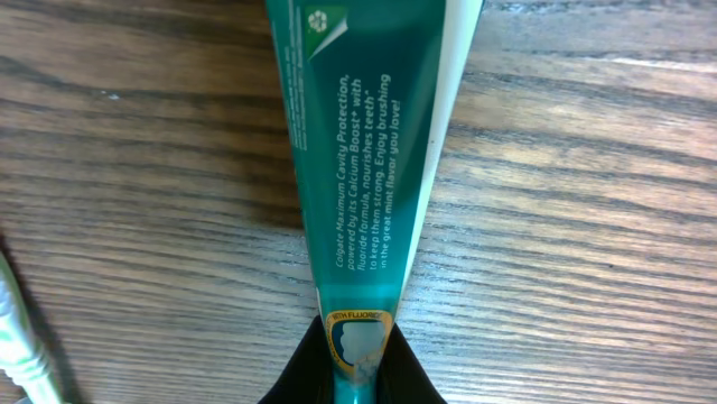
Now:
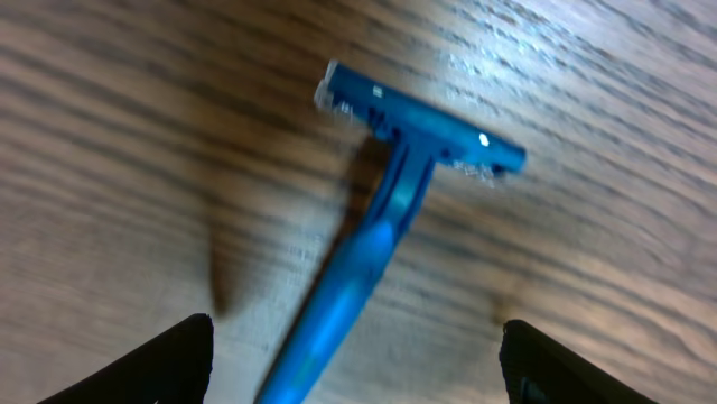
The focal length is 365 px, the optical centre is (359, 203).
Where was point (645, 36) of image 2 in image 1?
out of view
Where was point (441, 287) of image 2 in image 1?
out of view
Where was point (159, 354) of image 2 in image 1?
on the gripper
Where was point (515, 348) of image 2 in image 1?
on the gripper
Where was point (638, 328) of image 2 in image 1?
out of view
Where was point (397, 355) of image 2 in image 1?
out of view
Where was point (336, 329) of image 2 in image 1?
out of view
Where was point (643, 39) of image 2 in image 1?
out of view
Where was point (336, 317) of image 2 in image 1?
out of view
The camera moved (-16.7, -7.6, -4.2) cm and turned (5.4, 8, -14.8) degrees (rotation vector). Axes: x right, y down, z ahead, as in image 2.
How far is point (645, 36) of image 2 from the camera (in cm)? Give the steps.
Match in image 1: out of view, so can't triangulate
Depth by eye ~ 7.0 cm
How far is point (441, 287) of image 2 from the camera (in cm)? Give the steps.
Match in image 1: out of view, so can't triangulate
Depth by eye ~ 9.6 cm
